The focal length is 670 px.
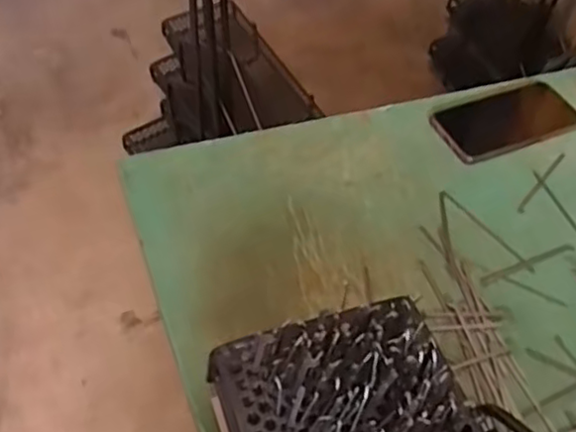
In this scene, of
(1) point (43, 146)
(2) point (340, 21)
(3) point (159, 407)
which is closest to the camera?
(3) point (159, 407)

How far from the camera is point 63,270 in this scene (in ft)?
4.354

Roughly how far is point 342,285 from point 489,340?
0.429 ft

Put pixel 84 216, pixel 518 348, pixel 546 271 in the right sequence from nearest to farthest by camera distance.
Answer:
pixel 518 348
pixel 546 271
pixel 84 216

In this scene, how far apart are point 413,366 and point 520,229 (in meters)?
0.303

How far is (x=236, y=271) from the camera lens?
1.915ft

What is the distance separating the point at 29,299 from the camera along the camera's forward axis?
1289mm

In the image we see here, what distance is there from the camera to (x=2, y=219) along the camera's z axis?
1.402 meters

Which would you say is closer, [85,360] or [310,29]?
[85,360]

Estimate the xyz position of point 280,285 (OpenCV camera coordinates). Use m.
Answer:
(-0.007, 0.060, 0.582)

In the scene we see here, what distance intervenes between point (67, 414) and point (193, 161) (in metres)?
0.659

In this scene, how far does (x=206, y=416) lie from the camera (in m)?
0.490

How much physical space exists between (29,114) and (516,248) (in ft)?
4.273

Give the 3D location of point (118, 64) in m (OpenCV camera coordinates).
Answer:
(-0.418, -0.373, 1.667)

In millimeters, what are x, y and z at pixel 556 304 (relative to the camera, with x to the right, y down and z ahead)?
(238, 78, 595)

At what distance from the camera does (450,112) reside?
0.746 meters

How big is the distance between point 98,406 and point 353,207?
0.683 meters

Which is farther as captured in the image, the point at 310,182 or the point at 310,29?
the point at 310,29

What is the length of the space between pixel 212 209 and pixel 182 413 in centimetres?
55.7

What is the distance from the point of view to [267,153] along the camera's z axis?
2.183 ft

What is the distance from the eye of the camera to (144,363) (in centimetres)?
117.7

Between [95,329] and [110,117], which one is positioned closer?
[95,329]

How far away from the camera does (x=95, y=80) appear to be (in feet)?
5.386
